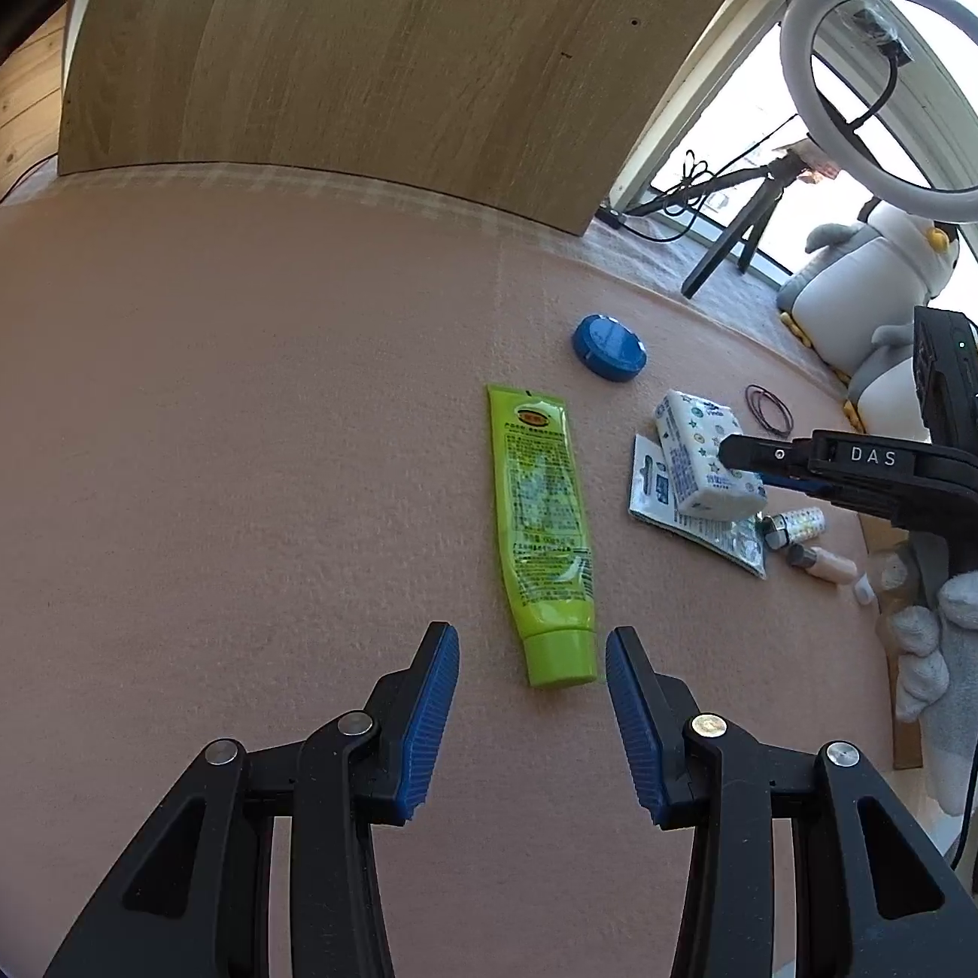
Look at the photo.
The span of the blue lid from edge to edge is 0.048m.
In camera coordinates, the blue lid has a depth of 0.272m.
